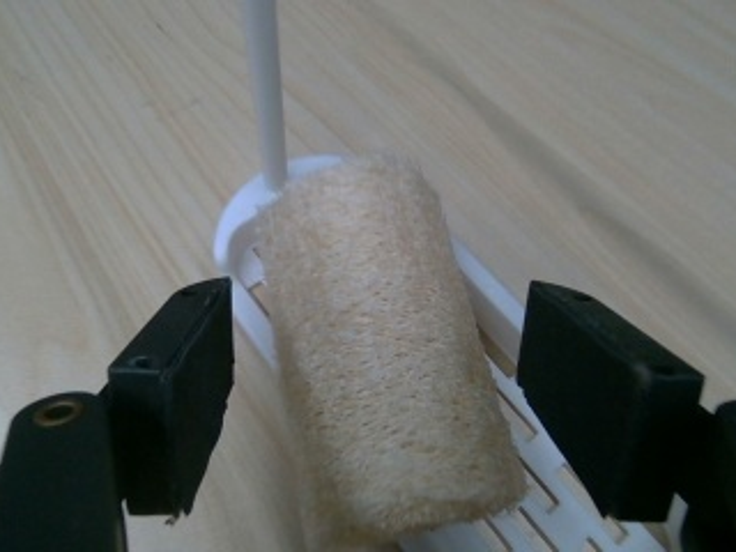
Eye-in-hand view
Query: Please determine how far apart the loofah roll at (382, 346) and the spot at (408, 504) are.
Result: 1.2 inches
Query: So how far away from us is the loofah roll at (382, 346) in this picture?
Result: 4.1 inches
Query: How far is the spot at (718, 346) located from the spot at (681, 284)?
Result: 0.9 inches
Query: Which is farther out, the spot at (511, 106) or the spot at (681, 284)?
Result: the spot at (511, 106)
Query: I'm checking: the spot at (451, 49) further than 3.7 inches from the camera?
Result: yes
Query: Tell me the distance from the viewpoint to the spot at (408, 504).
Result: 3.7 inches
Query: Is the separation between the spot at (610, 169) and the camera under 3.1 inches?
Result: no
